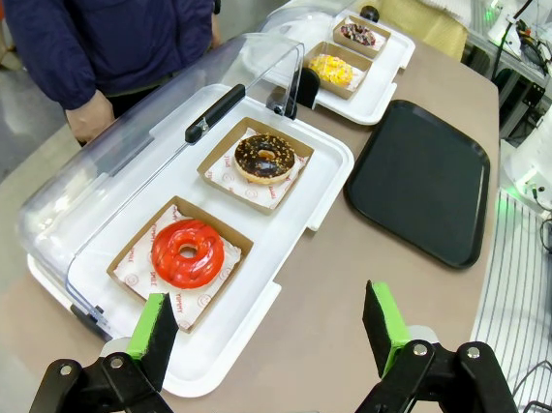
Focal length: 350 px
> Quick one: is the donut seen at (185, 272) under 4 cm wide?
No
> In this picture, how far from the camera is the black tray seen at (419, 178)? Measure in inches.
The camera is 23.0 in from the black tray seen at (419, 178).
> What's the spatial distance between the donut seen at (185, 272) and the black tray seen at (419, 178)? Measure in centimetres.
About 44.7 cm, straight-line.
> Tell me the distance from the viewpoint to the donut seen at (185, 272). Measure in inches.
Approximately 16.0 in.
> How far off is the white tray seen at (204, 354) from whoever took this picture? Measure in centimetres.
I'd say 38.1 cm.
